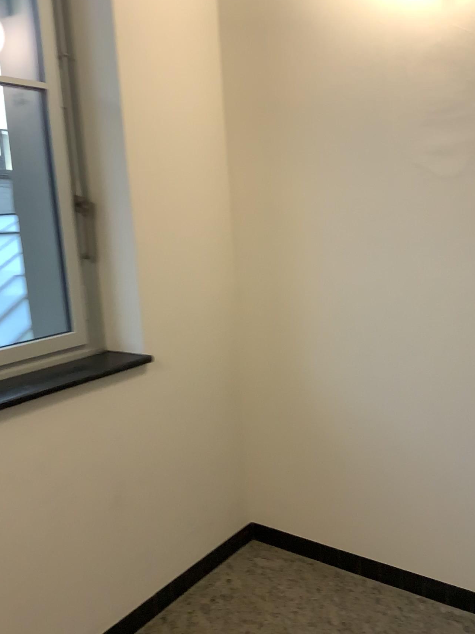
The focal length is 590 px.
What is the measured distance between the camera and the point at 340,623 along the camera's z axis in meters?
2.35

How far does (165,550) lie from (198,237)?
136 centimetres

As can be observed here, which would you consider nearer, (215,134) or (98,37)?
(98,37)

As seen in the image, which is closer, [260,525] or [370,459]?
[370,459]

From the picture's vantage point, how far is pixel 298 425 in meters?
2.73

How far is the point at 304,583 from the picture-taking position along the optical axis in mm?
2597

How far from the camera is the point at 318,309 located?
101 inches

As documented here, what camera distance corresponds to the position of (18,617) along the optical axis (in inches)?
77.3

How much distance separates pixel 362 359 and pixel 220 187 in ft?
3.32

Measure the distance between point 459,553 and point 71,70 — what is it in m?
2.45

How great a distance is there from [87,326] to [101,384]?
320 millimetres

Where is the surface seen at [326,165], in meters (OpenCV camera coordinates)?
(0.36, -0.62, 2.41)

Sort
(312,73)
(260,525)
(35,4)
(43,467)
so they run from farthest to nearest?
(260,525), (312,73), (35,4), (43,467)

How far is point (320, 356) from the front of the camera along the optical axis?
2587mm

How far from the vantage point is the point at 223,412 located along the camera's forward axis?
2834mm

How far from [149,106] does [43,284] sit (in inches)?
33.6

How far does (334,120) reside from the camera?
7.72 ft

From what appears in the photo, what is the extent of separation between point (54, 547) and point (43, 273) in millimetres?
1090

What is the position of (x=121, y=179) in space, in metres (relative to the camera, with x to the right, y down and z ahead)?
(-0.44, -0.52, 2.25)

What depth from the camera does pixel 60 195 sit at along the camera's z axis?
2273 mm

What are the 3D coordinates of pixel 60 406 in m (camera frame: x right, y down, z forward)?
(-0.61, 0.31, 2.05)

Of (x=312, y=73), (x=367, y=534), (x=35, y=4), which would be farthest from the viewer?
(x=367, y=534)
